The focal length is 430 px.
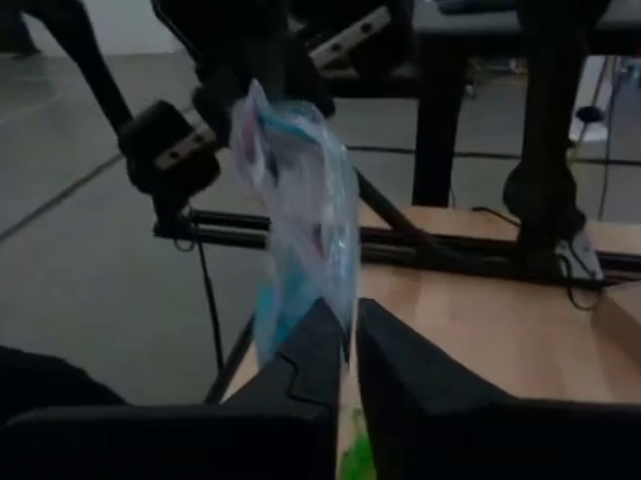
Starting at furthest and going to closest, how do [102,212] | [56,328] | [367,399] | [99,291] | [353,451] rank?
1. [102,212]
2. [99,291]
3. [56,328]
4. [353,451]
5. [367,399]

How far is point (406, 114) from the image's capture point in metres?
3.215

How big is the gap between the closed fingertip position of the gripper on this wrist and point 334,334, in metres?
0.028

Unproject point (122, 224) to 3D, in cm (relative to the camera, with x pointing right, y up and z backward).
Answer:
(-98.8, 7.7, -211.2)

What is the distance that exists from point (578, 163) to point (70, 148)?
3224 mm

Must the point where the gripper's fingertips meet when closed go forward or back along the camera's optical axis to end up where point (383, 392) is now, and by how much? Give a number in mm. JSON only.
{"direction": "back", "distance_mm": 38}

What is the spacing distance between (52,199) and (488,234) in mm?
2435

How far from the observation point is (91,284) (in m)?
1.747

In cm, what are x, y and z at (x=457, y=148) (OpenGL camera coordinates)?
(82.4, 55.3, -266.0)

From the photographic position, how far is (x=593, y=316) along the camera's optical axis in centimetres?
56.5

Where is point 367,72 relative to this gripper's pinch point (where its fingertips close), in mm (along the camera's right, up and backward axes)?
(23, 121, -157)

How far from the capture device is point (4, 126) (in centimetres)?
345.2

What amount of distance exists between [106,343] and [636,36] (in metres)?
1.637

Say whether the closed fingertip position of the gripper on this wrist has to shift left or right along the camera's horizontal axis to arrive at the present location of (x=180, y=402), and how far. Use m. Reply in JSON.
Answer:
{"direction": "left", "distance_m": 0.426}

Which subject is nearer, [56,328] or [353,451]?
[353,451]

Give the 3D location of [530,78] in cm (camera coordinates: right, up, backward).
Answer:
(23.8, 18.4, -50.0)

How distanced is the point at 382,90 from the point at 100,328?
1.296 metres

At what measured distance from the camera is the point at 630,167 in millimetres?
2348

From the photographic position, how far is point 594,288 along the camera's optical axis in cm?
60.4

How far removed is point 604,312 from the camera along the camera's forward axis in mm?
546

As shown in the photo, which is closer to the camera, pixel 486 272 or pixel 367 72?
pixel 367 72

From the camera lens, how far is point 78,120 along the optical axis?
11.283 ft

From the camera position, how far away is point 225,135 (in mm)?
253

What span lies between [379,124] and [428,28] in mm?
2295

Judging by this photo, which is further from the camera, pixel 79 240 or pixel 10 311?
pixel 79 240

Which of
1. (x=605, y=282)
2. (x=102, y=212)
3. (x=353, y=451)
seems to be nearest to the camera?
(x=353, y=451)

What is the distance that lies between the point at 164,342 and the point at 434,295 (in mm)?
1137
